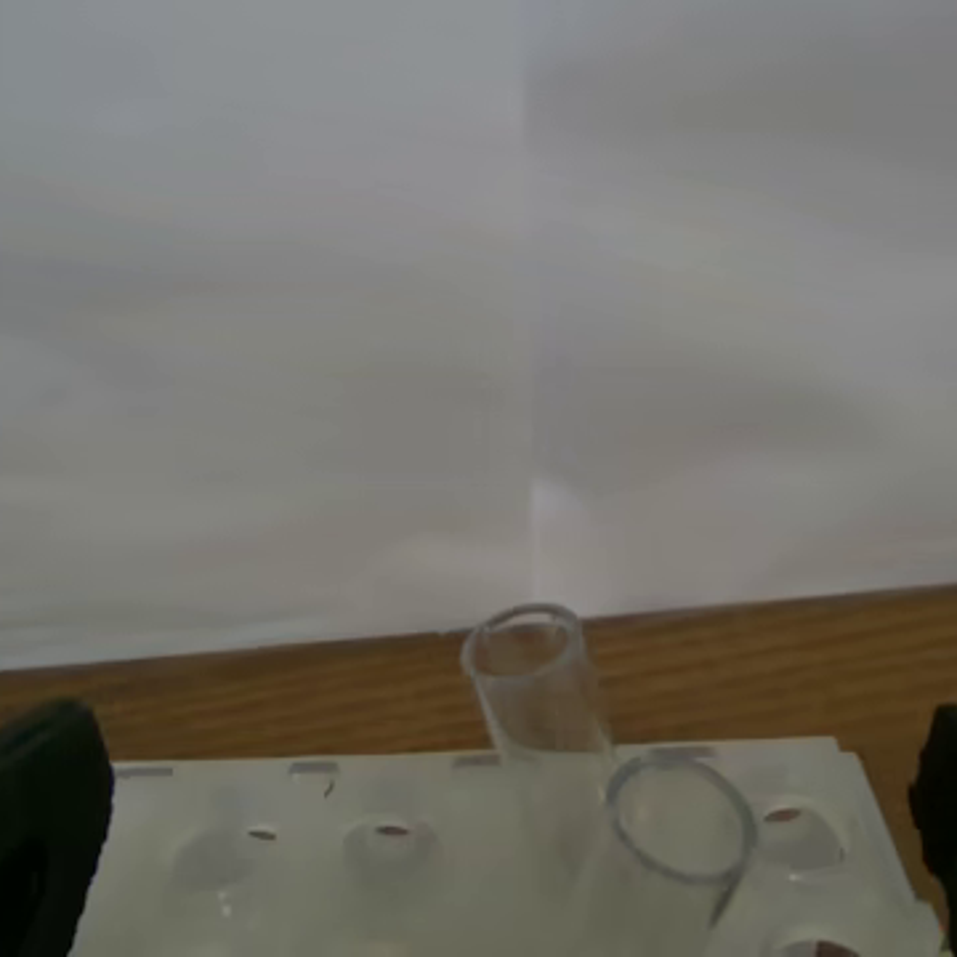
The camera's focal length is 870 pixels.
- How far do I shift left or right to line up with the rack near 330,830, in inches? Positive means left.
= 1.2
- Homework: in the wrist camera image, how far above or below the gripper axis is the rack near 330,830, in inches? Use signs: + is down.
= 1.7
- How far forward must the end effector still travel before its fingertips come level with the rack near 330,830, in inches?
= 1.0
